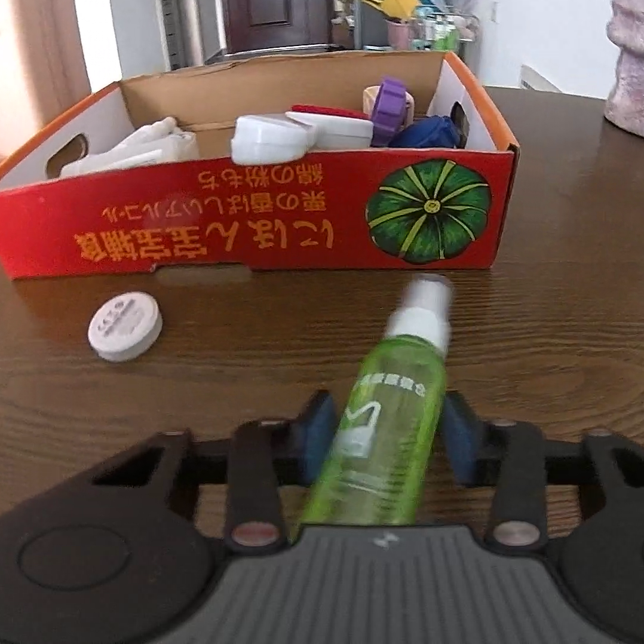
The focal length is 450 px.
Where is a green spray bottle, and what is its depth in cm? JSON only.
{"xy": [387, 417], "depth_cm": 12.3}
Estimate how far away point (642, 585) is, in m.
0.04
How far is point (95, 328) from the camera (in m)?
0.19
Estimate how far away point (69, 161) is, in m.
0.29
